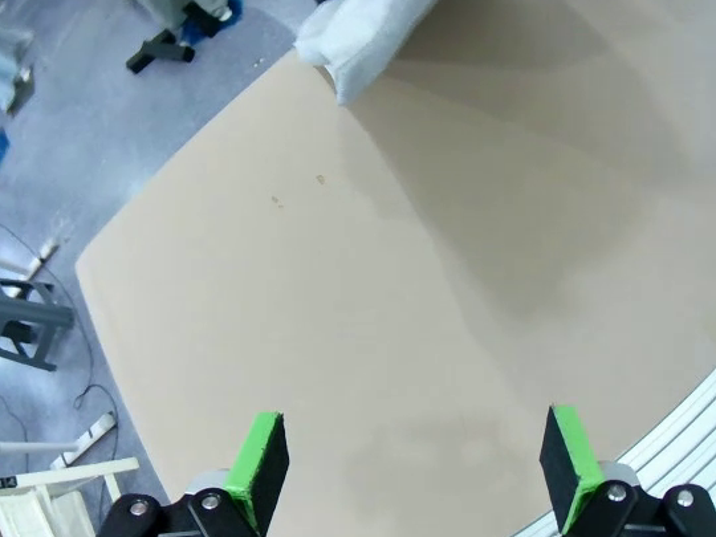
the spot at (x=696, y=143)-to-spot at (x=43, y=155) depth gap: 184cm
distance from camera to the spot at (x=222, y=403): 50cm
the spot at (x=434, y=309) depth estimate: 44cm
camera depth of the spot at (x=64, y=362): 181cm
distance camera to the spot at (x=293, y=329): 49cm
